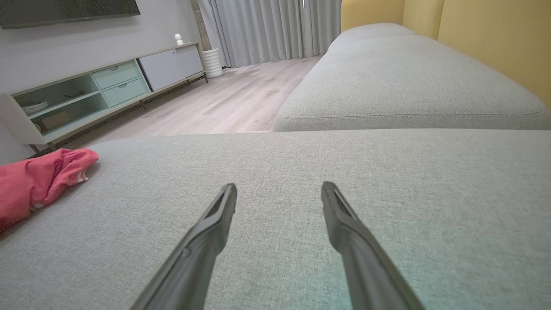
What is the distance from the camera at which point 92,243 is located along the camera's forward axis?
0.19 metres

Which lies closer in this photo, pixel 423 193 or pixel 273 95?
pixel 423 193

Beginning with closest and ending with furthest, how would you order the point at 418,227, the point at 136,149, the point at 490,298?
the point at 490,298 < the point at 418,227 < the point at 136,149

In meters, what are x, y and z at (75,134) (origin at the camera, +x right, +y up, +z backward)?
(-1.820, 0.342, -1.867)

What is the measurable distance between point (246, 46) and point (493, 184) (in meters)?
3.91

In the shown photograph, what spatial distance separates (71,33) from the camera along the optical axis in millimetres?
1704

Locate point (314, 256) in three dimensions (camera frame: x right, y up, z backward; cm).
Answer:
(2.6, -5.7, -14.3)

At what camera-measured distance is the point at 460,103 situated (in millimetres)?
392

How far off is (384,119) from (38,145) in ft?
7.79

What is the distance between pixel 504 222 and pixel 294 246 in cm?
14.8

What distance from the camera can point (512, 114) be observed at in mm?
364

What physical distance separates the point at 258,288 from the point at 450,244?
0.13 m

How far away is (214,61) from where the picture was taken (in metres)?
2.96

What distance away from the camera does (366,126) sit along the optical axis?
44.4 centimetres

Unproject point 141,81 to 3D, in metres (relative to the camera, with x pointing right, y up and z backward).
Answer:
(-1.279, 0.866, -1.989)

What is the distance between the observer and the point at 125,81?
1.86 metres

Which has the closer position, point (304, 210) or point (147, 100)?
point (304, 210)

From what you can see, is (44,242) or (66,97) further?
(66,97)

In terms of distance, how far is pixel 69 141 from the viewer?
1817mm

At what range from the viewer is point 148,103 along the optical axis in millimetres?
2462

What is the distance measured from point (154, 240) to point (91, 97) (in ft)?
7.40

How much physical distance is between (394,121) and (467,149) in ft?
0.70

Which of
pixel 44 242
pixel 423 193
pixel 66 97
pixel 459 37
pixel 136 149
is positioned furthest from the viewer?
pixel 66 97
